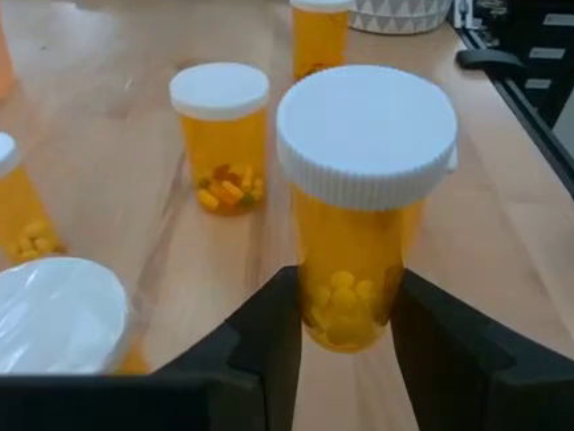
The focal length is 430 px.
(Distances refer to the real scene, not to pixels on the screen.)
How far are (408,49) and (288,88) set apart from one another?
0.448 ft

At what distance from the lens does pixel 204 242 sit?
213 millimetres

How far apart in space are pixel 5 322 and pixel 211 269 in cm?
10.1

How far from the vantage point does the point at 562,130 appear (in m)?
1.822

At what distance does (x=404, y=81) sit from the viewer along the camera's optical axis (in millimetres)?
64

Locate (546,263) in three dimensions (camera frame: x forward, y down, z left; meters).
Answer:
(0.202, 0.023, -0.127)

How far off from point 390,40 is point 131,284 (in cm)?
33.4

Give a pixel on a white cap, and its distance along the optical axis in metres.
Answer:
[28, 321], 0.105 metres

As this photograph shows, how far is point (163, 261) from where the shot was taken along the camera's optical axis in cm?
20.4

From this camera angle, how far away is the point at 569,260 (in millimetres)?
204

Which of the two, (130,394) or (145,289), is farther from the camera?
(145,289)

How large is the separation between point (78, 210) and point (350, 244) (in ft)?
0.658

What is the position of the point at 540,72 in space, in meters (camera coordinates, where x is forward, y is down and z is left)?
(0.562, -0.195, -0.344)

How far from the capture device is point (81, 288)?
11.2cm

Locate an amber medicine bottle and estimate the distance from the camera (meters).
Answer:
(365, 210), 0.058 meters

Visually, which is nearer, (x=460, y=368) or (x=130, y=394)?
(x=130, y=394)

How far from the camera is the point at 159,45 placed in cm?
38.8

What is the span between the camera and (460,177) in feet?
0.825

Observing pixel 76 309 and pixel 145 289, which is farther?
pixel 145 289
